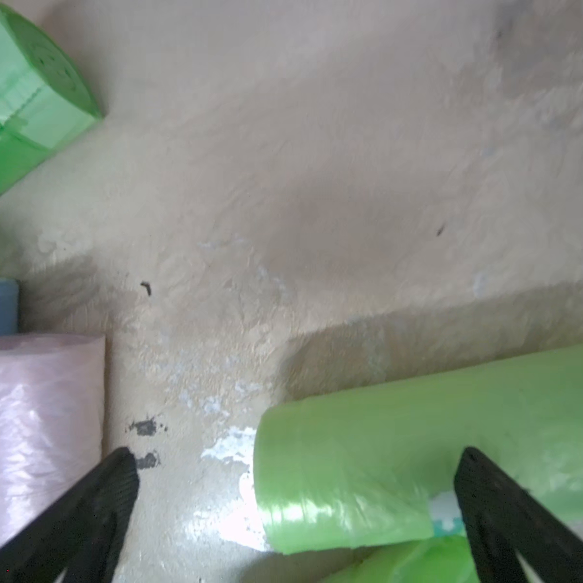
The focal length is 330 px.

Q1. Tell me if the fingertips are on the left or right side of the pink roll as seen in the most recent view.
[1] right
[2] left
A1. 1

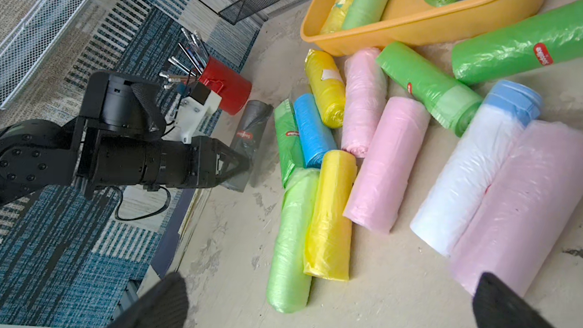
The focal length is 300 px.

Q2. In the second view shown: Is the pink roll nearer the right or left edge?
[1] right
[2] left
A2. 1

